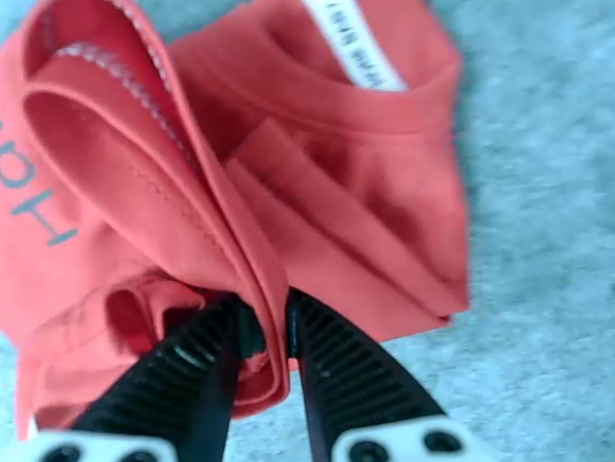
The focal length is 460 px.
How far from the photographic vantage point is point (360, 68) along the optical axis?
153 mm

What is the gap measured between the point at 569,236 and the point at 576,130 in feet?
0.13

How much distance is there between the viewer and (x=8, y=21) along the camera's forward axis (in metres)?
0.14

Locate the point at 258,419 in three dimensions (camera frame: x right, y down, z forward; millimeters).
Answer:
(-21, 83, 207)

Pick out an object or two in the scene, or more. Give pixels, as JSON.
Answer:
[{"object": "shirt", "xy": [207, 228]}]

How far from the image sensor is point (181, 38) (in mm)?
149

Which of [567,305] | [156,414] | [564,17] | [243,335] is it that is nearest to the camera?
[156,414]

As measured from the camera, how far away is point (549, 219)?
17.7cm

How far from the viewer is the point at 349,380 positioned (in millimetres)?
92

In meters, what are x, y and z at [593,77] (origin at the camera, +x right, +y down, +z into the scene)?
(0.095, -0.051, 0.159)

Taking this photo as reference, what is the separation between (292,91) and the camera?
0.505 ft

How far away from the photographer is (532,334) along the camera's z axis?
0.20 meters

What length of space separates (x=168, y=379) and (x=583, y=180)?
15.8 cm

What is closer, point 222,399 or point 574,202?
point 222,399

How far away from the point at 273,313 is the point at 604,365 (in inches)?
6.37

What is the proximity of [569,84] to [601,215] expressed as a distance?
5.2 cm

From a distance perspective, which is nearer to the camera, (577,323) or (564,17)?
(564,17)

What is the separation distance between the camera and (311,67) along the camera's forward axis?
6.01 inches
